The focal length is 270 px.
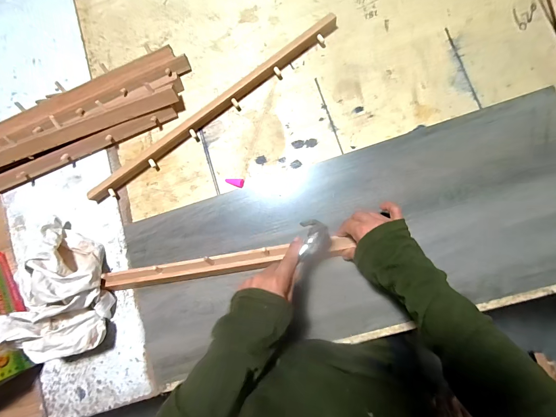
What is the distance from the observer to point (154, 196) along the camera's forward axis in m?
0.517

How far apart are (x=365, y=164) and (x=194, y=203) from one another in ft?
1.036

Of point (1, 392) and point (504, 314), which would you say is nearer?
point (1, 392)

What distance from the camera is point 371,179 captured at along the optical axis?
0.456 metres

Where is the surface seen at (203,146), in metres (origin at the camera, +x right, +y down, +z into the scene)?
(-0.142, -0.117, 0.513)

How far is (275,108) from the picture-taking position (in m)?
0.501

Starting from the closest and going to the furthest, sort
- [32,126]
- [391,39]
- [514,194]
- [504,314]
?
[514,194]
[391,39]
[32,126]
[504,314]

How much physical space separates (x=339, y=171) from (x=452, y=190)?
0.588 feet

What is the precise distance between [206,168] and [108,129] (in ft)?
0.676

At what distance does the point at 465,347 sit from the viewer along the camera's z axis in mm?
273

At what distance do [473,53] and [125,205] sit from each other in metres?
0.679

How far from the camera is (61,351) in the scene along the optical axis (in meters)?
0.433

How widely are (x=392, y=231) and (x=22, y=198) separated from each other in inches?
27.74

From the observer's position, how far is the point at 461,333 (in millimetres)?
279

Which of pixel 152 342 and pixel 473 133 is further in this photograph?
pixel 152 342

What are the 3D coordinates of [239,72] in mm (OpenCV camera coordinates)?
(-73, -258, 514)

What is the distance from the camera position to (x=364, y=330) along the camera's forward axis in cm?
44.5

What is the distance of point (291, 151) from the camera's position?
1.604ft

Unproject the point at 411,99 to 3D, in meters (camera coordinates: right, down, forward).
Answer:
(0.227, -0.186, 0.464)

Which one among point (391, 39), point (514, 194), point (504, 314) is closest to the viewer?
point (514, 194)

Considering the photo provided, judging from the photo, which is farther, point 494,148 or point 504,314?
point 504,314

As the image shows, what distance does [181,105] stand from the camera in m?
0.529

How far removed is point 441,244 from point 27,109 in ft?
2.662
